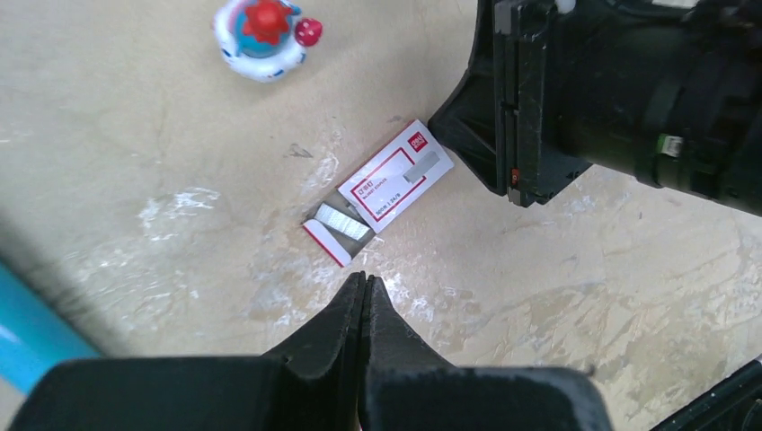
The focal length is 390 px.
Looking at the picture, what's the actual width of the box at [408, 165]? Reply in plain English.
About 3.8 cm across.
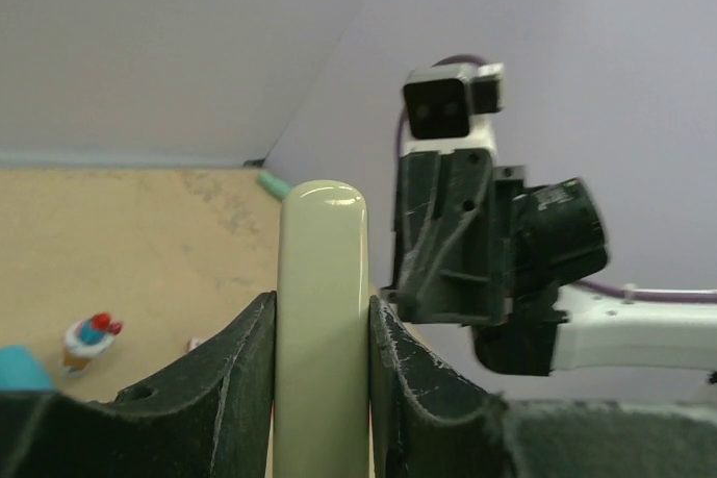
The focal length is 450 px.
Looking at the picture, what's the actual width of the small toy at [91, 336]? Reply in plain English.
About 3.7 cm across.
